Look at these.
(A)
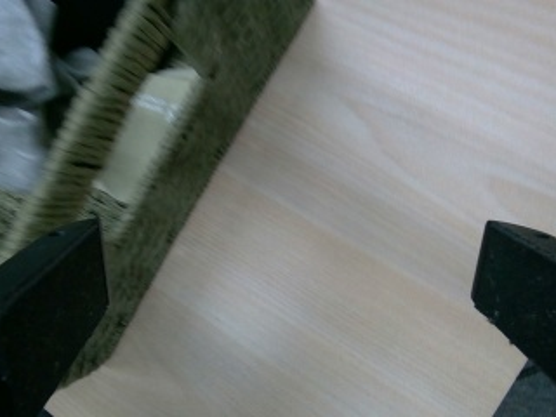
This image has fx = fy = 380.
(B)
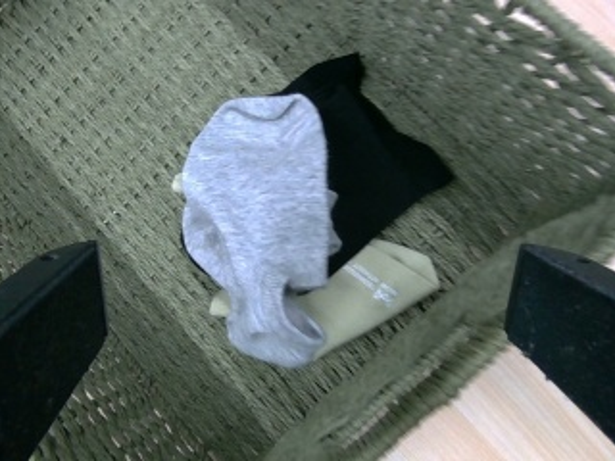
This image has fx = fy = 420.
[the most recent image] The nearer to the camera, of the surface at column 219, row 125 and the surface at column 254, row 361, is the surface at column 219, row 125.
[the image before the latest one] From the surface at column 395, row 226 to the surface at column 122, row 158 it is 6 inches.
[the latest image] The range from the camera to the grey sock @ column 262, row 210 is 8 inches.
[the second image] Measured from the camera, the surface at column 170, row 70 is 11 inches away.
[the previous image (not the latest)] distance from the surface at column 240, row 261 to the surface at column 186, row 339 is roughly 2 inches
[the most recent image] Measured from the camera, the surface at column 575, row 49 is 6 inches away.
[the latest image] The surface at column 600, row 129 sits 7 inches from the camera.
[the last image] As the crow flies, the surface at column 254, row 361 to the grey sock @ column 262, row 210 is 5 inches.
